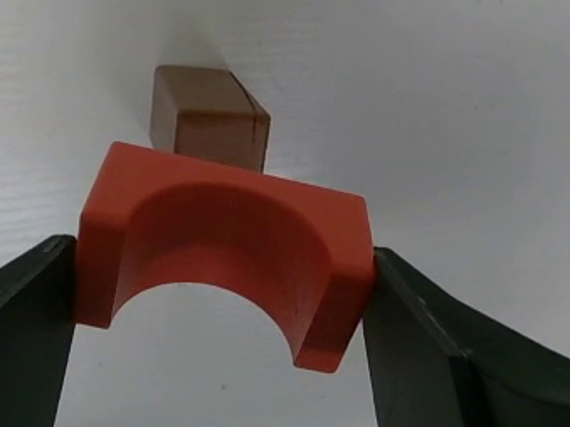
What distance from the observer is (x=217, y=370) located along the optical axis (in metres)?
0.313

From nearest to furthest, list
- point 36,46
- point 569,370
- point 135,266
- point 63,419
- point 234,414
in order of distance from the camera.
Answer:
1. point 569,370
2. point 135,266
3. point 36,46
4. point 63,419
5. point 234,414

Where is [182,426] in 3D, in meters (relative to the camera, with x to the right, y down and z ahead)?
(-0.050, 0.103, 0.321)

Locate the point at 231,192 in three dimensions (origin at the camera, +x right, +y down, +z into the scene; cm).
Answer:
(-1.2, -0.5, 14.3)

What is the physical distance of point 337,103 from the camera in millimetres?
271

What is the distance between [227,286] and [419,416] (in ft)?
0.234

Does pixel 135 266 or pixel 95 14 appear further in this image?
pixel 95 14

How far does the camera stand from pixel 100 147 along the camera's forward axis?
0.250m

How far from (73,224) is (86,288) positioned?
13.6cm

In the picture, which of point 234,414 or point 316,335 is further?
point 234,414

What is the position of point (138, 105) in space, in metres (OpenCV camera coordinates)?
(-0.056, -0.041, 0.248)

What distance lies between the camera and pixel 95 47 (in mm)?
234

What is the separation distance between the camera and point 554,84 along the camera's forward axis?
0.976 feet

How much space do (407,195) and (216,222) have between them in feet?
0.551

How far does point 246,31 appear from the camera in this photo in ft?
0.811

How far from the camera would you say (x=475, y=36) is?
0.905 feet

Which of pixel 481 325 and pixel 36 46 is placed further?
pixel 36 46

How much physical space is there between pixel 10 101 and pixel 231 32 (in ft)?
0.279

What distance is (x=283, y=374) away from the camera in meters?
0.325

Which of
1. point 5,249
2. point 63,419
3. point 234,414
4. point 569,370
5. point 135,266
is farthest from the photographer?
point 234,414

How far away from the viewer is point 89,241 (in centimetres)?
12.7

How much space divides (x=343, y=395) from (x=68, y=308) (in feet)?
0.754

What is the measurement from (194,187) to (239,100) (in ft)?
0.255
